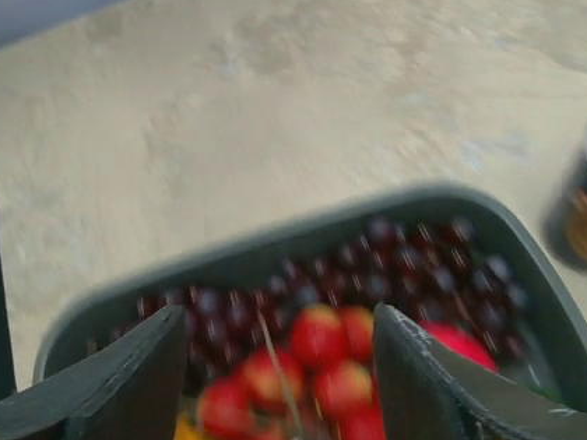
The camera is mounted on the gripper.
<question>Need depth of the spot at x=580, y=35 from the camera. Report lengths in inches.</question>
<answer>about 20.0 inches</answer>
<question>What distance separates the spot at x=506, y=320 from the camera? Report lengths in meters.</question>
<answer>about 0.362 meters</answer>
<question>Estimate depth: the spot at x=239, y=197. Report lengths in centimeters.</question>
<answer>about 48.1 centimeters</answer>
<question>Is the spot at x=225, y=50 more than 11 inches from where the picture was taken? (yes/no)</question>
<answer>yes</answer>
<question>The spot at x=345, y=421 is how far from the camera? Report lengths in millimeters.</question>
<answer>about 301 millimeters</answer>
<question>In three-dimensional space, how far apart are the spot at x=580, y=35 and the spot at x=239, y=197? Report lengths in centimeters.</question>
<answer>about 34.1 centimeters</answer>
